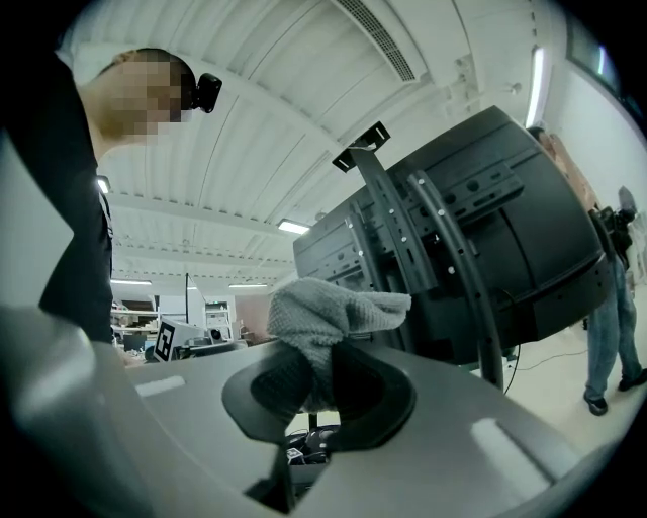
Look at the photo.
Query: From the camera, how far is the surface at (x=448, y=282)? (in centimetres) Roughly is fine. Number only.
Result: 32
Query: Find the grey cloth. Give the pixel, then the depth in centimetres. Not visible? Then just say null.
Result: (x=322, y=309), 9 centimeters
